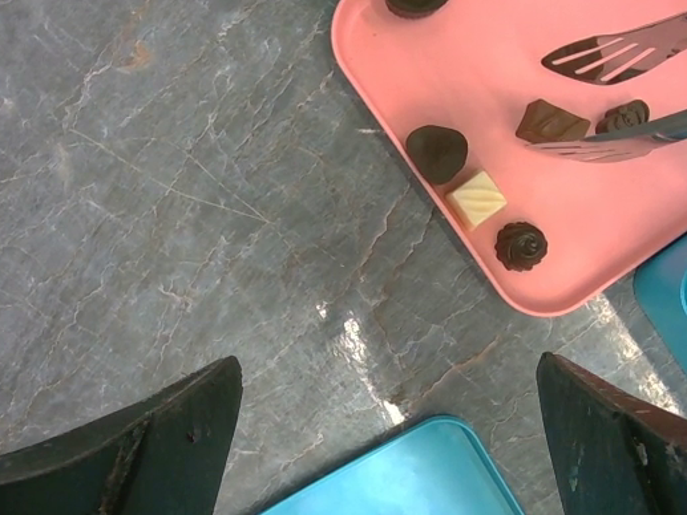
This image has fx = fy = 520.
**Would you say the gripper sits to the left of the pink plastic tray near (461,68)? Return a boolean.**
true

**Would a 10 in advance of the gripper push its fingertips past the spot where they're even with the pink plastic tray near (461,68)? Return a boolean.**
true

